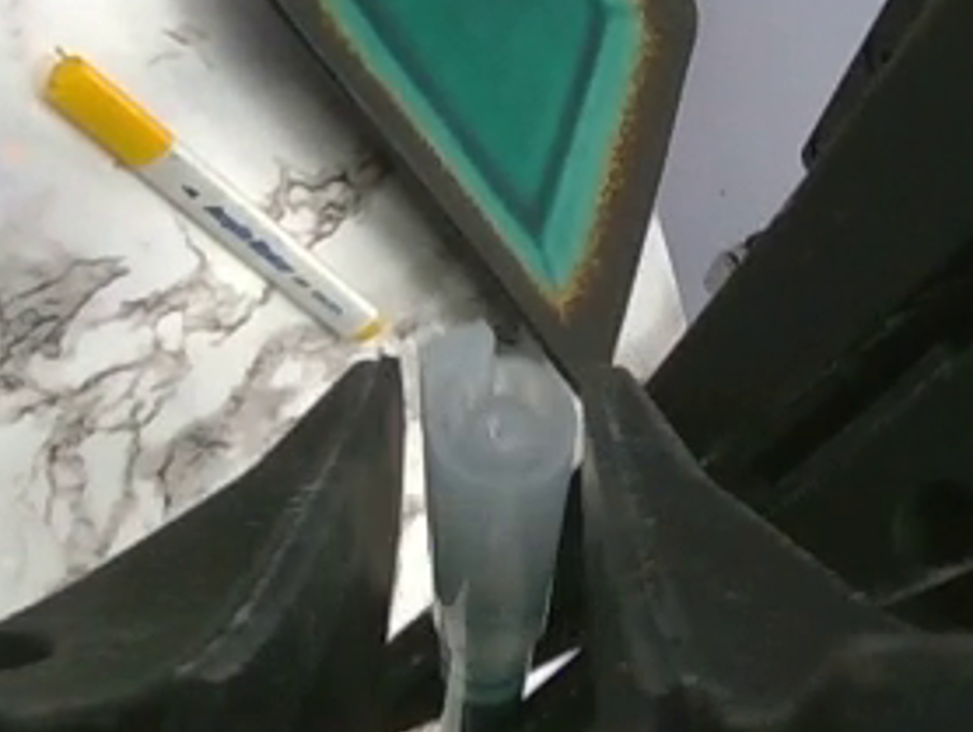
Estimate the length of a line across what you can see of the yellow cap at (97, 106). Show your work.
Real span ≈ 3.2 cm
Opposite edges: (54, 71), (159, 157)
Span in the image = sqrt((159 - 54)^2 + (157 - 71)^2) = 136 px
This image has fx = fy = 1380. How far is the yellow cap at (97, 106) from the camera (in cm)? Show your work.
Distance from the camera = focal length * real span / span in the image = 1380 * 3.2 / 136 = 32.5 cm
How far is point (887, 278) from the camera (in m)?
0.14
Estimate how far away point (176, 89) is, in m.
0.35
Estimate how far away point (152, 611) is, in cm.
8.3
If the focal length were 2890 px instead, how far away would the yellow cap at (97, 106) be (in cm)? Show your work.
Distance from the camera = focal length * real span / span in the image = 2890 * 3.2 / 136 = 68.0 cm
